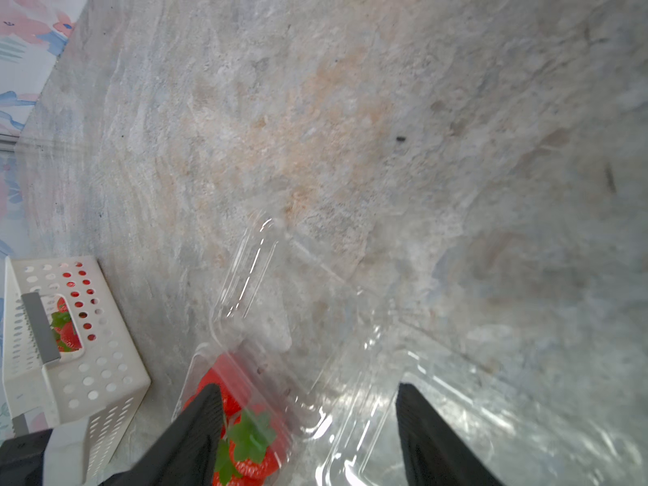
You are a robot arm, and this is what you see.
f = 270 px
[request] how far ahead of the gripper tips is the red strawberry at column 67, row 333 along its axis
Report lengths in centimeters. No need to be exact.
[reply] Roughly 16 centimeters ahead of the tips.
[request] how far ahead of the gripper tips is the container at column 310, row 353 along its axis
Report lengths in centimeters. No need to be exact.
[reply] Roughly 7 centimeters ahead of the tips.
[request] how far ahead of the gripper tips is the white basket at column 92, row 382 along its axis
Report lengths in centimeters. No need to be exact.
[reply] Roughly 13 centimeters ahead of the tips.
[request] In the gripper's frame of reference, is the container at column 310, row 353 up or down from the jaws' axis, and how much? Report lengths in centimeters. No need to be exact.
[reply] The up/down move of the end effector in its own frame that lines it up with the container at column 310, row 353 is 5 centimeters down.
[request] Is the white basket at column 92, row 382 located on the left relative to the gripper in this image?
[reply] yes
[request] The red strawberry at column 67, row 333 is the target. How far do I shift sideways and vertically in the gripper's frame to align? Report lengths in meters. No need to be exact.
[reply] It's 0.27 meters to the left and 0.12 meters down in the gripper's frame.
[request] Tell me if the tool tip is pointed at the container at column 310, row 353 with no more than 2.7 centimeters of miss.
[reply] no
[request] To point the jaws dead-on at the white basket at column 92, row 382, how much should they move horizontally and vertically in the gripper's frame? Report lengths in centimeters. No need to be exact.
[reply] The in-plane displacement from the gripper axis to the white basket at column 92, row 382 amounts to 23 centimeters to the left and 16 centimeters down.
